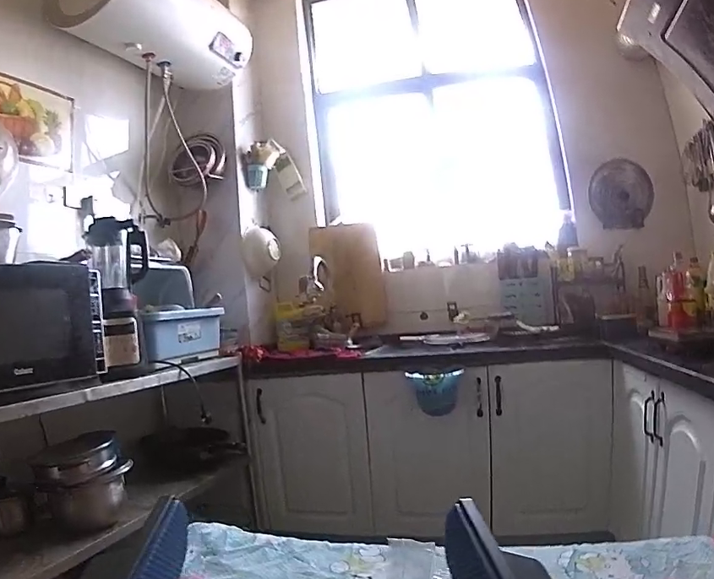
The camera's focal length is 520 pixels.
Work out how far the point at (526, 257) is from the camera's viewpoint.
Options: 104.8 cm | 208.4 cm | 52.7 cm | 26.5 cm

208.4 cm

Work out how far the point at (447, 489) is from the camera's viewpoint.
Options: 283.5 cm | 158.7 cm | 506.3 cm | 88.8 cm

158.7 cm

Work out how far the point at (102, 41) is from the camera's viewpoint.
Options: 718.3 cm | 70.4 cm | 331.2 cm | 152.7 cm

152.7 cm

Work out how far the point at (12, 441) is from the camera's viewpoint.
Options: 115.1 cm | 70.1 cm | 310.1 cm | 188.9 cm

115.1 cm

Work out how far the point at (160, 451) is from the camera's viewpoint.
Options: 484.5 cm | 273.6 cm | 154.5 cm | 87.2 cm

154.5 cm

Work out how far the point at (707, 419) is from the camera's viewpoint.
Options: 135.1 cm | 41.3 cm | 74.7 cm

74.7 cm

